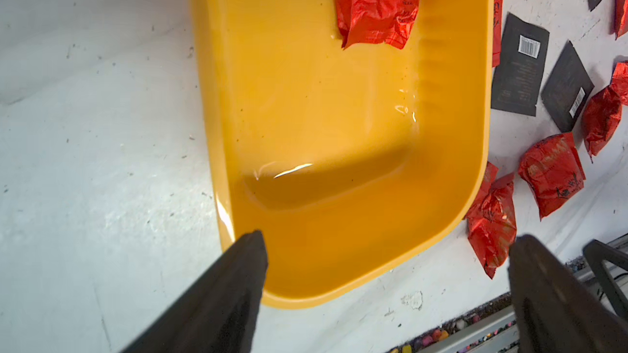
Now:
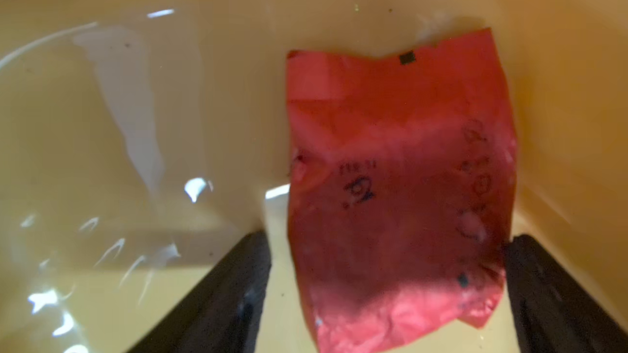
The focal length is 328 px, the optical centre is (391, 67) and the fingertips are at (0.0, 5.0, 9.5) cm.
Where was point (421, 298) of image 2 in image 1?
out of view
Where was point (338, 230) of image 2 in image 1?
out of view
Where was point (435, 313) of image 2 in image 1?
[393, 6]
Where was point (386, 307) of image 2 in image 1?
out of view
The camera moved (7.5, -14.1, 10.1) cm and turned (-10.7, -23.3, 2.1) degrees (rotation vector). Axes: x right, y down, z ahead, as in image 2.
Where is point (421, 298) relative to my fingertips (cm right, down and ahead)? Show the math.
In image 1: out of view, so can't triangulate
Estimated depth ~ 8.7 cm
Right of the camera ~ 0.8 cm
Down from the camera ~ 5.8 cm
Offset = (right, down, depth) - fingertips = (0.8, 5.8, 8.7) - (0.0, 5.0, 9.5) = (0.8, 0.8, -0.8) cm
Between the fingers? yes
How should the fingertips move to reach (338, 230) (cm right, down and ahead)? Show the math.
In image 1: out of view, so can't triangulate
Estimated depth ~ 7.9 cm
Right of the camera ~ -1.3 cm
Down from the camera ~ 3.7 cm
Offset = (right, down, depth) - fingertips = (-1.3, 3.7, 7.9) - (0.0, 5.0, 9.5) = (-1.3, -1.3, -1.6) cm
Between the fingers? no
